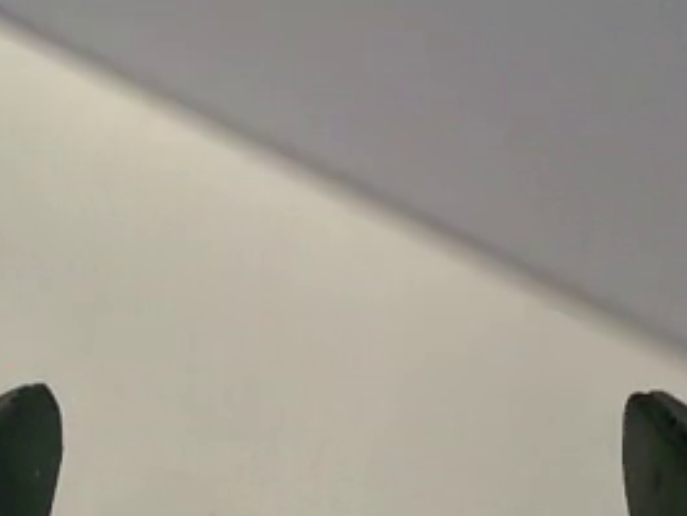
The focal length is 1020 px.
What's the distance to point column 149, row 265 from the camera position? roughly 24.0 in
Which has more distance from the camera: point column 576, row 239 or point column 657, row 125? point column 576, row 239
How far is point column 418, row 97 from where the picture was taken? roughly 24.5 in
